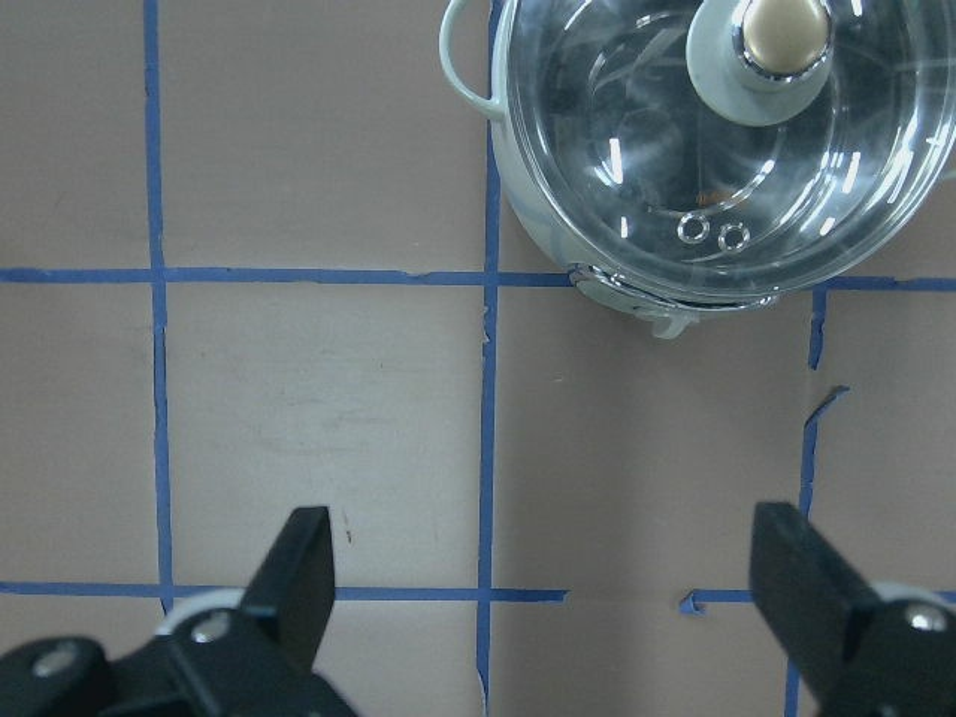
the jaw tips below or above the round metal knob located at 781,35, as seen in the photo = below
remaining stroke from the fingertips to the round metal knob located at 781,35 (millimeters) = 175
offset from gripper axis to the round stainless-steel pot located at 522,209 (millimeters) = 1 right and 70 up
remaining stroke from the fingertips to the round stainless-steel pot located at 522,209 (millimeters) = 279
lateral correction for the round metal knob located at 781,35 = right
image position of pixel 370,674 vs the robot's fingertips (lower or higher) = lower
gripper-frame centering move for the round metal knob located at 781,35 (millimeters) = 110 right and 144 up
